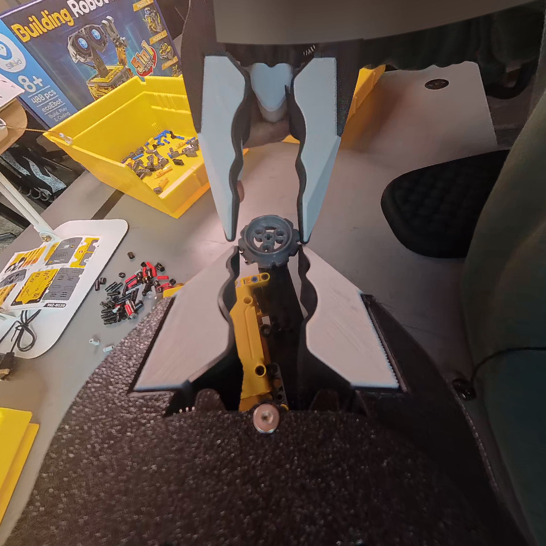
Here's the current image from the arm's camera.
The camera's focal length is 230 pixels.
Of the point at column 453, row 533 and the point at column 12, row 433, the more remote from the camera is the point at column 12, row 433.
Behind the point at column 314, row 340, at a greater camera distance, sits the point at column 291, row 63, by 6 cm.
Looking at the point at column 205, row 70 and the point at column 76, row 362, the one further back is the point at column 76, row 362.
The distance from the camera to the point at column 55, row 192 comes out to 175 cm.
